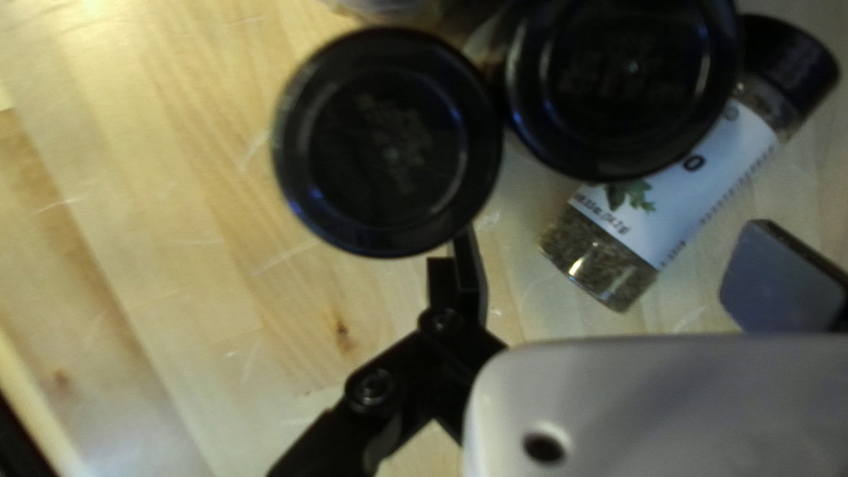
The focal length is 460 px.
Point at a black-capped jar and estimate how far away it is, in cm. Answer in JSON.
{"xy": [389, 142], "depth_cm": 8.7}
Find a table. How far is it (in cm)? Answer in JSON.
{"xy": [203, 291], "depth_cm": 21.2}
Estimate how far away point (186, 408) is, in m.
0.228
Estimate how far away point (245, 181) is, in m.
0.199
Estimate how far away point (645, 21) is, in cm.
8.3
